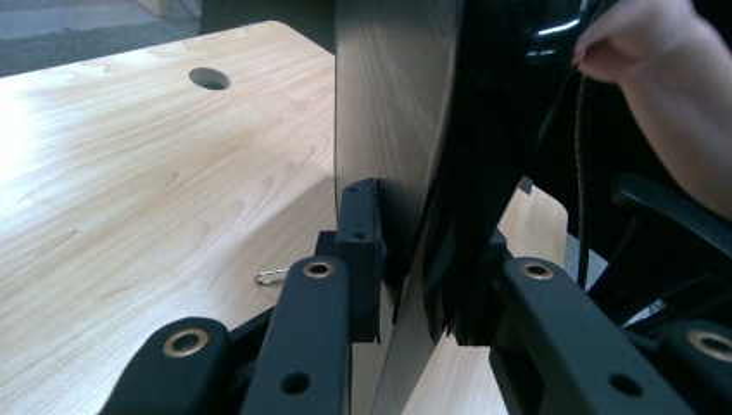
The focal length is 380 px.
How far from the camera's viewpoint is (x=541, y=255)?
0.491m

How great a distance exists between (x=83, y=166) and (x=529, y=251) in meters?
0.494

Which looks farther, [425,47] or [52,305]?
[52,305]

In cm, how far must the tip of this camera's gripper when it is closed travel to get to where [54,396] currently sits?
24.2

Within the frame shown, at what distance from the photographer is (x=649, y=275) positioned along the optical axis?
49.4 centimetres

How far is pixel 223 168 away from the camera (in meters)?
0.381

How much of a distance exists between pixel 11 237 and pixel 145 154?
124 millimetres

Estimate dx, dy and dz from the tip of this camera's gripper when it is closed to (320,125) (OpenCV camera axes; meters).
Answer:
(-0.070, -0.110, 0.385)

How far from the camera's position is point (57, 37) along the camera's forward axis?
54.32 inches

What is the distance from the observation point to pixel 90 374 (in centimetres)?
22.8

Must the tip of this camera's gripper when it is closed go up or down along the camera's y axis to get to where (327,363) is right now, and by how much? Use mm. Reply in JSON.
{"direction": "down", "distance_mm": 21}

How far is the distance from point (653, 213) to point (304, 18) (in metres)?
1.236

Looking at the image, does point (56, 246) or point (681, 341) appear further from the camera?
point (56, 246)

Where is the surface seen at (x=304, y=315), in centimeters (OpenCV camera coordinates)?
(-1.0, 1.8, 6.4)

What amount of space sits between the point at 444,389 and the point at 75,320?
10.90 inches

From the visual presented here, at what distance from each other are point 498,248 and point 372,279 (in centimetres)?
2.8

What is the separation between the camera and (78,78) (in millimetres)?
388

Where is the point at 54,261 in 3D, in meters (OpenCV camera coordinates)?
(-0.220, 0.038, 0.263)

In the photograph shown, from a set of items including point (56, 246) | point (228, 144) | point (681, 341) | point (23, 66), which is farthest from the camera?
point (23, 66)

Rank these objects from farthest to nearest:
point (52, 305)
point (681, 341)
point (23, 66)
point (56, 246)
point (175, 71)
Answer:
point (23, 66) → point (175, 71) → point (56, 246) → point (52, 305) → point (681, 341)

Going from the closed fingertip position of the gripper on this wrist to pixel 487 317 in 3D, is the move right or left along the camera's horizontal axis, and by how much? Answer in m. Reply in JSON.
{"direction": "right", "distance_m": 0.017}

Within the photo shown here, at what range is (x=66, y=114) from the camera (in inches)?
13.86

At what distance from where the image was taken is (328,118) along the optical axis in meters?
0.515

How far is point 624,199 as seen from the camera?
44.6cm

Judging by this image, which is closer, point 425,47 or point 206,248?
point 425,47

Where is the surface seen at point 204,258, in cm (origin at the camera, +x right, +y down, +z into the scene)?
(-13.3, 4.2, 30.8)

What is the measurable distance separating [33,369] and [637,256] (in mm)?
617
